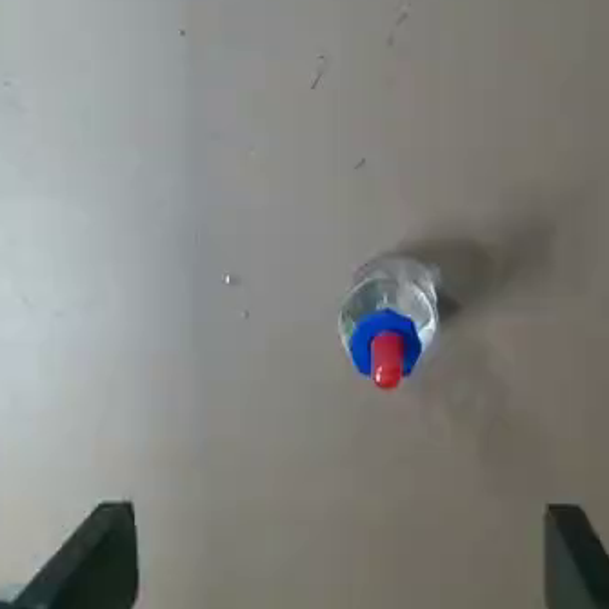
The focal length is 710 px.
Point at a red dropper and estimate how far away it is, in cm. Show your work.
Location: (388, 349)
Endpoints: (387, 331), (387, 388)
Apparent size = 388 - 331 = 57 px
True size ≈ 2.8 cm
Depth = focal length × true size / apparent size = 710 × 2.8 / 57 = 34.9 cm
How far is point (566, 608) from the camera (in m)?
0.120
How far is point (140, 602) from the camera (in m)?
0.512
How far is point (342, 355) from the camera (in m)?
0.465
